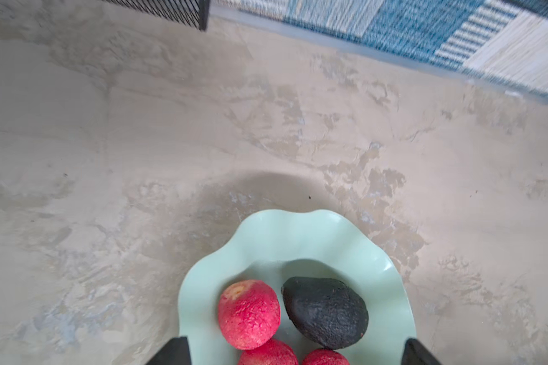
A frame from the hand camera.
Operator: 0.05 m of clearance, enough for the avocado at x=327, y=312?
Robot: no
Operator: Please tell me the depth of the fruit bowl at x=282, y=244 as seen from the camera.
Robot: approximately 0.285 m
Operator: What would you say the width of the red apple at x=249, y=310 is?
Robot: approximately 0.054 m
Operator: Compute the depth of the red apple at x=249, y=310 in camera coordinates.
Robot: approximately 0.240 m
